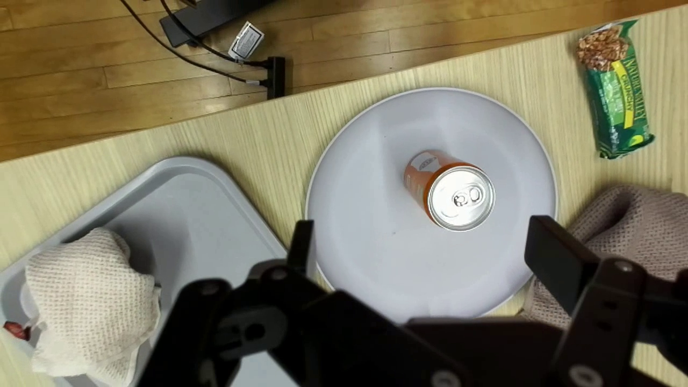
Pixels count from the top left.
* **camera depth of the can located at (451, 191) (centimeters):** 31.0
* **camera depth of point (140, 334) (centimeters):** 40.7
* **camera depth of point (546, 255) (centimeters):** 14.4
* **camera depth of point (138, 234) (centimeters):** 41.7
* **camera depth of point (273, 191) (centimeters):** 41.5
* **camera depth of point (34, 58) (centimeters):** 105.2
